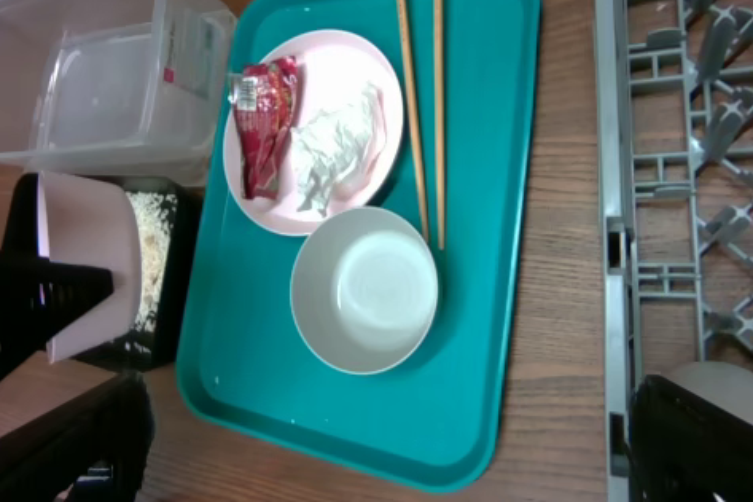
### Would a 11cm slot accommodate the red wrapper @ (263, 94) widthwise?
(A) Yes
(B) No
A

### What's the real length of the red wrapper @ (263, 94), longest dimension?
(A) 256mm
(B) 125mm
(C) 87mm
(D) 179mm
B

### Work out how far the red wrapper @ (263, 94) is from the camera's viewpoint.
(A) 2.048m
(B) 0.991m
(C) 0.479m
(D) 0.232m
C

